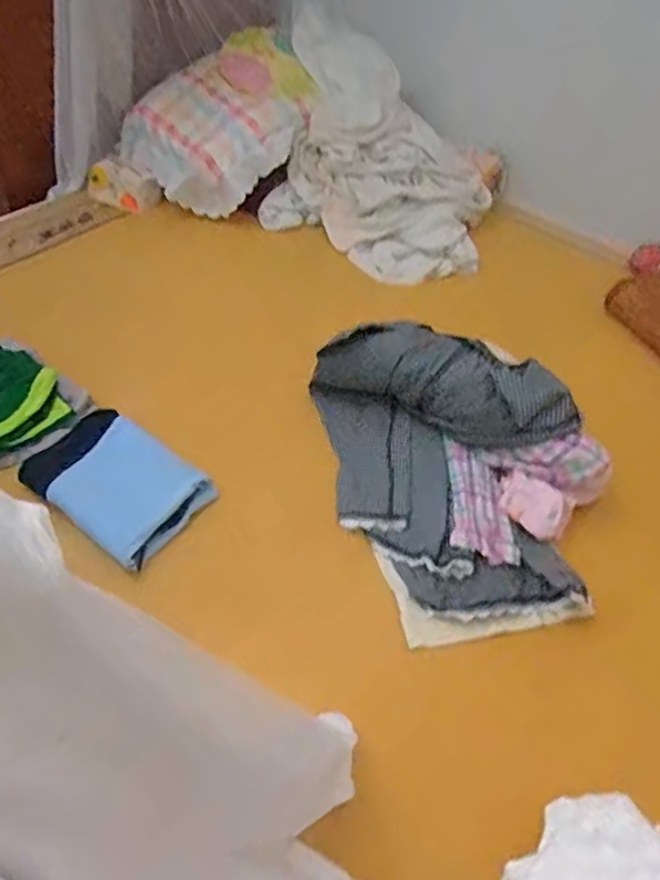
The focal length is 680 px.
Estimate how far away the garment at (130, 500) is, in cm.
106.4
